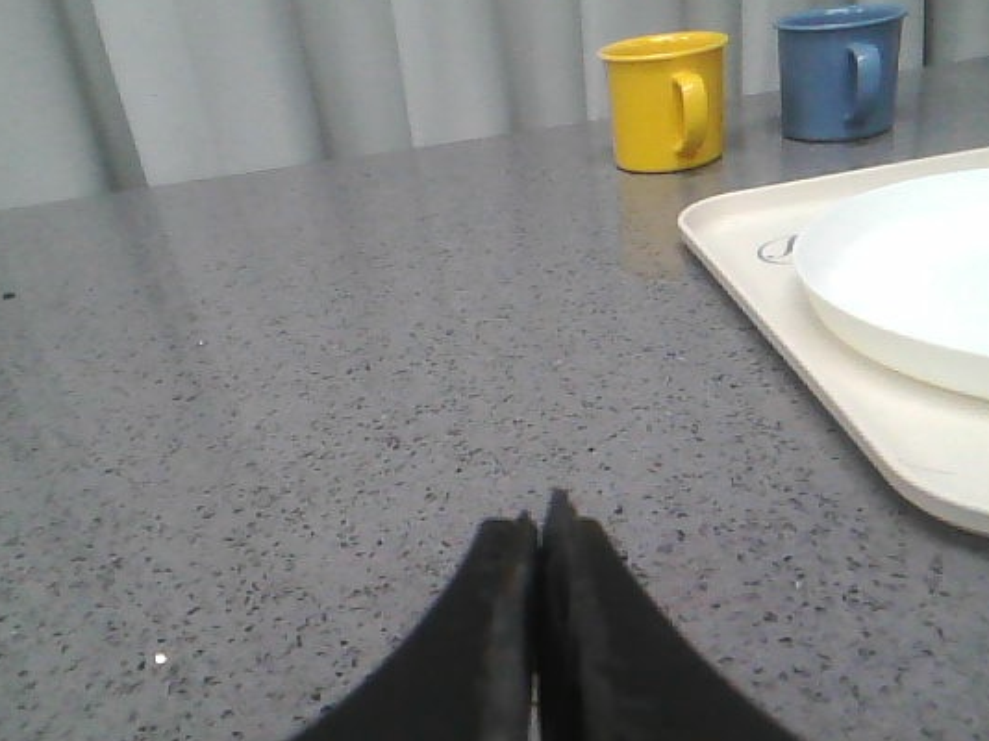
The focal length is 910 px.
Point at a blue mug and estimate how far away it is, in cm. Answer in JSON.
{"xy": [836, 52], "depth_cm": 52.0}
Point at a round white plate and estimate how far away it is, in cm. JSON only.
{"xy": [984, 280], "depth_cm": 34.1}
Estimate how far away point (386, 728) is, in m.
0.07
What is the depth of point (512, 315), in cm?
37.7
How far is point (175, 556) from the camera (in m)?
0.26
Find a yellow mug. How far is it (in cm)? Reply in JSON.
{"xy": [663, 75], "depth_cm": 50.6}
